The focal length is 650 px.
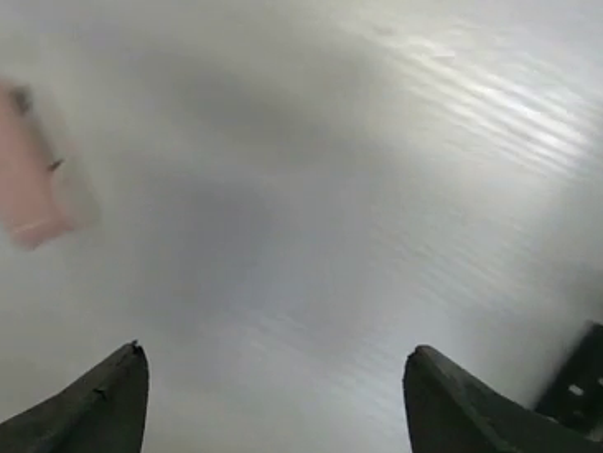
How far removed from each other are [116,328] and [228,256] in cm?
6.0

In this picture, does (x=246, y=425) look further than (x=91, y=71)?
Yes

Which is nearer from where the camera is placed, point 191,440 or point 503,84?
point 503,84

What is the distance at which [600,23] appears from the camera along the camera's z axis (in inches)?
9.35

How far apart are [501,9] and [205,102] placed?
4.50 inches

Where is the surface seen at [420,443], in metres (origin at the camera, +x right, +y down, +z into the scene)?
(0.025, 0.045, 0.132)

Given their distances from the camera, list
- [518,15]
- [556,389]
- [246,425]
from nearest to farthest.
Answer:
[518,15] < [556,389] < [246,425]

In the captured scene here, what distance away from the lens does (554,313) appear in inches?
10.33

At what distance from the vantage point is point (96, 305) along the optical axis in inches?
10.80

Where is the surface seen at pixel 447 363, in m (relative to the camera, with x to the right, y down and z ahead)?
(0.029, 0.028, 0.131)

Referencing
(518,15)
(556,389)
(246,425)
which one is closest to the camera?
(518,15)

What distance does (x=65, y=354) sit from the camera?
281 mm

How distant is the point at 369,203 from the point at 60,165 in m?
0.13

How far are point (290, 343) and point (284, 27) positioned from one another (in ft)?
0.41

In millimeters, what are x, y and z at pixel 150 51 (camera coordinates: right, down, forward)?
(-58, -66, 250)

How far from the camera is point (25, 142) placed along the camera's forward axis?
0.23 metres

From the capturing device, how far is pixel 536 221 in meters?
0.26

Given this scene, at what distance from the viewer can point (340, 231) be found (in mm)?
260

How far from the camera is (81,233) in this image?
26.8 cm

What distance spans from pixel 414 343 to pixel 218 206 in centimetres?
9.9

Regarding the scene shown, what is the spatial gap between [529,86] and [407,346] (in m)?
0.11

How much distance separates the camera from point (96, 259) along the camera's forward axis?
27.0 cm

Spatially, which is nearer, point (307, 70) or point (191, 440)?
point (307, 70)
